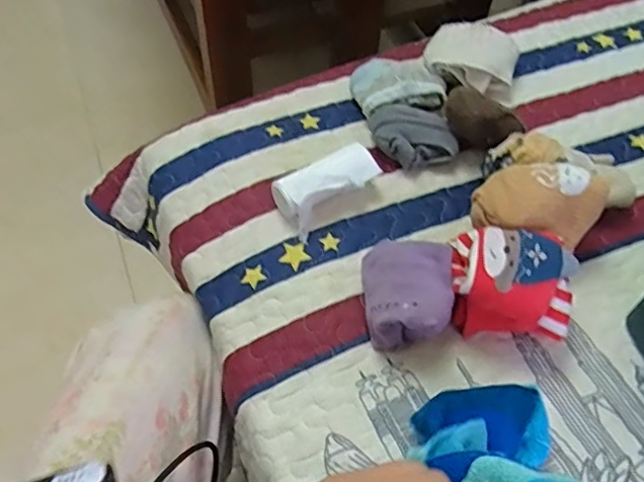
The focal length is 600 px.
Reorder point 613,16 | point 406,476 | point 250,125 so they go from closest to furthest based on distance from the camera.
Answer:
point 406,476
point 250,125
point 613,16

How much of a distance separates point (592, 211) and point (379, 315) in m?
0.191

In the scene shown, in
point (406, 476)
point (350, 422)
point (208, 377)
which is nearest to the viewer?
point (406, 476)

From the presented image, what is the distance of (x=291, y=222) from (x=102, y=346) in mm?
193

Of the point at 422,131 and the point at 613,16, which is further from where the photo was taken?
the point at 613,16

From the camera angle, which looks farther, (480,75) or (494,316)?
(480,75)

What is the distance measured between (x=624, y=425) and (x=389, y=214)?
0.245 meters

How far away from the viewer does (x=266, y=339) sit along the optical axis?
1.584 feet

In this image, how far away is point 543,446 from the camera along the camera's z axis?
0.402 metres

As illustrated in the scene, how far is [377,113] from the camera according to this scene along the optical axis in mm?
582

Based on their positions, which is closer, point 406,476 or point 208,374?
point 406,476

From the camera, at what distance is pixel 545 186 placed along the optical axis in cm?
46.6

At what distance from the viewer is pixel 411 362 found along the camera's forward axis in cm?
46.0

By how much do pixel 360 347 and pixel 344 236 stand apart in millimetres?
104

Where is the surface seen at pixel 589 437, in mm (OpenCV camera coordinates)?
(189, 139, 428)

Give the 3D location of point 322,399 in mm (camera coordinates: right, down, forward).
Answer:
(0, 119, 453)

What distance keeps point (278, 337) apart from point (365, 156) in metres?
0.178

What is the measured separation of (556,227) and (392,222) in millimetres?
134

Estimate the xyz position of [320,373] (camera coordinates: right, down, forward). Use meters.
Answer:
(-0.001, 0.101, 0.464)

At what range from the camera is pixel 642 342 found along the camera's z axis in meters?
0.467

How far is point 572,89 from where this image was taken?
0.640m

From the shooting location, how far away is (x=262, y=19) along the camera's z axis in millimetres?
1029

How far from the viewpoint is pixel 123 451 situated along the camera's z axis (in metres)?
0.453
